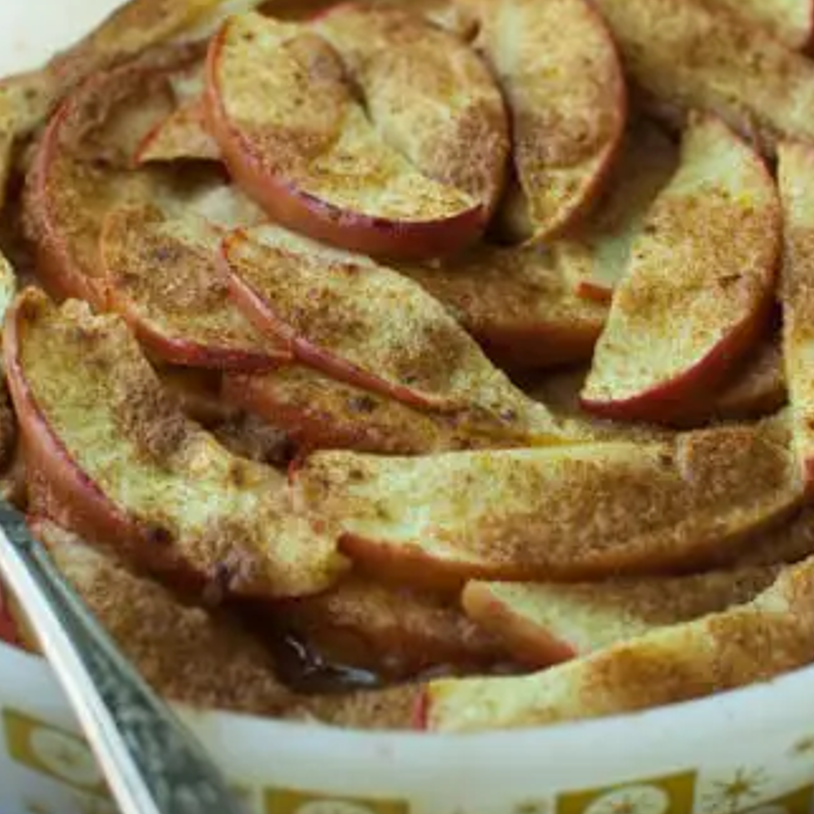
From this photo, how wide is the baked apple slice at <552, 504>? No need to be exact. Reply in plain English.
Looks like 0.02 m.

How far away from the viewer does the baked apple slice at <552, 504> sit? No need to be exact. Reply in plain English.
That's 0.49 m.

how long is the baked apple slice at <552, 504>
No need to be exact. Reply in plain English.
I'd guess 0.07 m.

